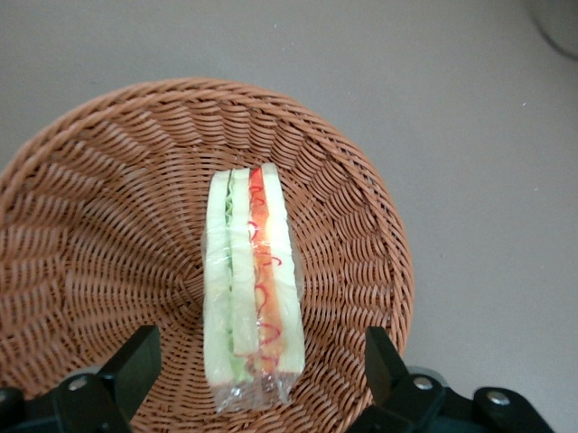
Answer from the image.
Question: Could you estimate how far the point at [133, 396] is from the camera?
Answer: roughly 12.3cm

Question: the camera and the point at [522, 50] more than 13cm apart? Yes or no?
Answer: yes

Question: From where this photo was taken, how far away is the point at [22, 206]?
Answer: roughly 22.5cm

